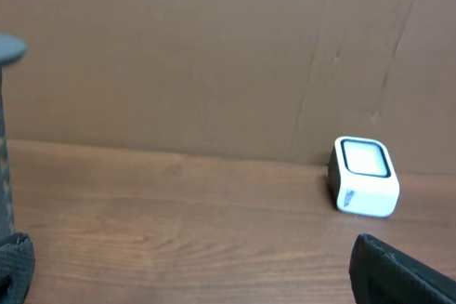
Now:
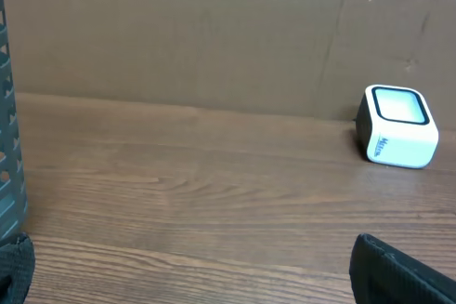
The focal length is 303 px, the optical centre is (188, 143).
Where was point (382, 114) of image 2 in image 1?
[349, 168]
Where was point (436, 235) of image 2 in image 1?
hidden
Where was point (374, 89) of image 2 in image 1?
[342, 142]
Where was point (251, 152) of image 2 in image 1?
[231, 204]
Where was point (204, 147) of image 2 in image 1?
[187, 199]
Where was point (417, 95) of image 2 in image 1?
[380, 147]
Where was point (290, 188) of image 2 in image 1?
[266, 243]
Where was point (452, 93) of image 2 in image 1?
[413, 141]
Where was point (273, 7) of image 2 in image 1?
[249, 66]
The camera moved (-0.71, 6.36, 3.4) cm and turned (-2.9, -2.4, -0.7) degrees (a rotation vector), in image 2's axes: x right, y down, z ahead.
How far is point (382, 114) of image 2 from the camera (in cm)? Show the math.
In image 1: (349, 168)
Lens distortion: small
With the camera's turn undone = (349, 168) rotated by (2.9, 2.4, 0.7) degrees = (365, 155)
Shift in y = 155 - 114 = 41 px
Pixels from centre = 155 - 143 = 12 px
Depth = (focal length * move down - pixels from centre * move ahead) / shift = (303 * 6.36 - 12 * 3.4) / 41 = (1927.08 - 40.8) / 41 = 1886.28 / 41 = 46.0 cm
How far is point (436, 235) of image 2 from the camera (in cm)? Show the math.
In image 1: hidden, so can't triangulate
Depth by eye ~ 33.7 cm
